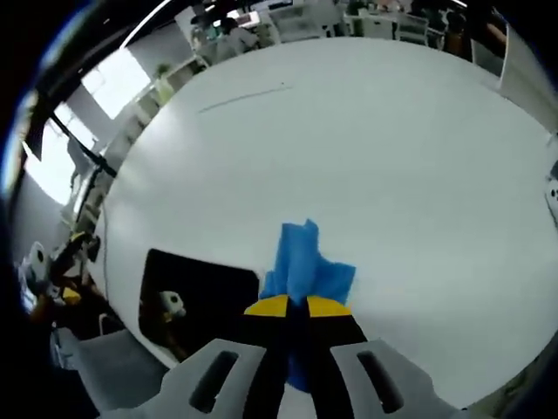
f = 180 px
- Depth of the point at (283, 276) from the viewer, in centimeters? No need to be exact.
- ~12 cm
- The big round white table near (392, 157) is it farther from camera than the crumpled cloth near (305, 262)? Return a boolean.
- true
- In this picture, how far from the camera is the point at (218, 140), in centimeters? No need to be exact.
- ~32 cm
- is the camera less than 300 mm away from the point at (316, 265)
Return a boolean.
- true
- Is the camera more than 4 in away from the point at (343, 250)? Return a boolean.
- true
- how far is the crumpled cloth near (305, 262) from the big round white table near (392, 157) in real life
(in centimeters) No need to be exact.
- ~19 cm
